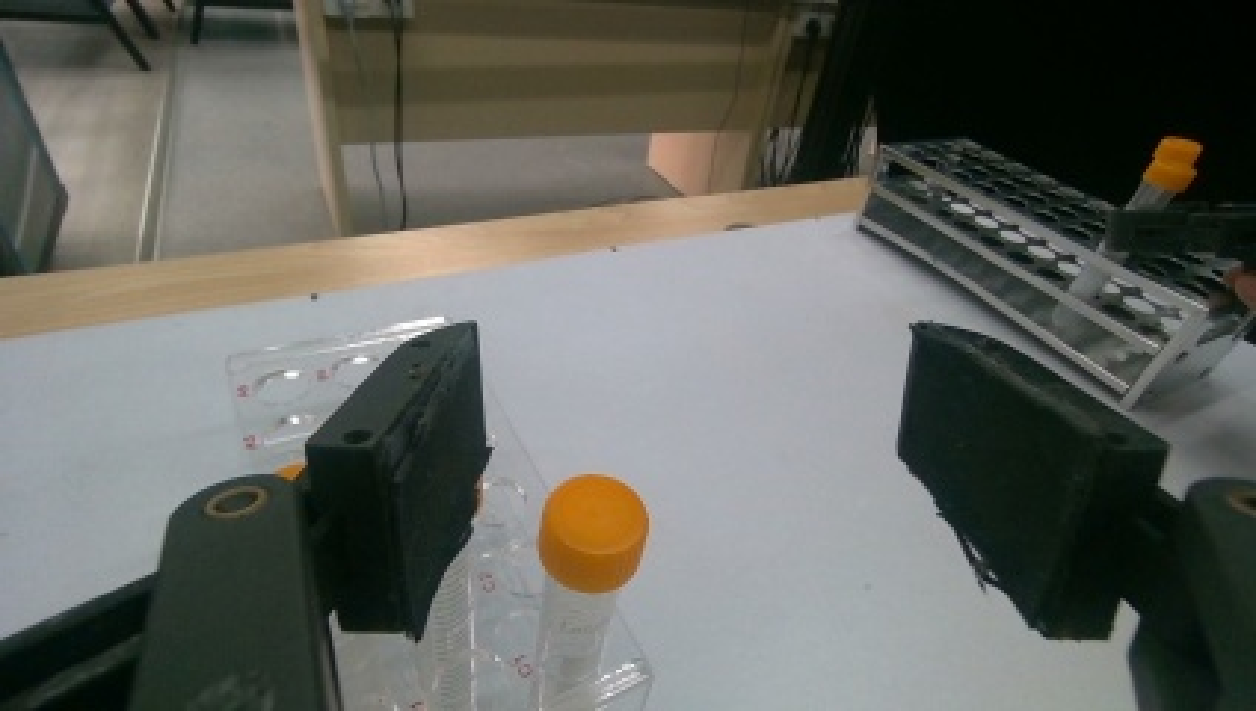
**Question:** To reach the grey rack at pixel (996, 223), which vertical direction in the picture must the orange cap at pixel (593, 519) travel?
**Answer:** up

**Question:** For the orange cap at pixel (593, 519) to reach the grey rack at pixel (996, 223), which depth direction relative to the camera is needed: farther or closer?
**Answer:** farther

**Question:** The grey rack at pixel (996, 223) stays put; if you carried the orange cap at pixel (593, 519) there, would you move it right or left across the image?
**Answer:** right

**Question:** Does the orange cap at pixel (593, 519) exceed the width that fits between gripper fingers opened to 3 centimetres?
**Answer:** nope

